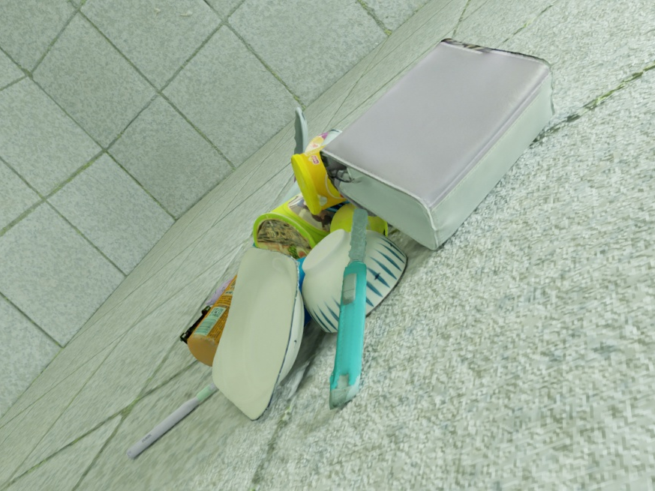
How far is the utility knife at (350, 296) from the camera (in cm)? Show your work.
Opposite edges: (366, 212), (341, 406)
Actual span across the view: about 17.6 cm
Apparent span = sqrt((366 - 341)^2 + (406 - 212)^2) = 196 px
Focal length: about 690 px
Distance from the camera = focal length * actual span / apparent span = 690 * 17.6 / 196 = 62.0 cm
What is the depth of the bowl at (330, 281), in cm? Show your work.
Opposite edges: (312, 318), (390, 240)
Actual span across the view: about 11.4 cm
Apparent span = sqrt((390 - 312)^2 + (318 - 240)^2) = 110 px
Distance from the camera = focal length * actual span / apparent span = 690 * 11.4 / 110 = 71.5 cm
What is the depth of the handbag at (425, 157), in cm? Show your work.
Opposite edges: (533, 56), (388, 223)
Actual span across the view: about 22.2 cm
Apparent span = sqrt((533 - 388)^2 + (223 - 56)^2) = 221 px
Distance from the camera = focal length * actual span / apparent span = 690 * 22.2 / 221 = 69.3 cm
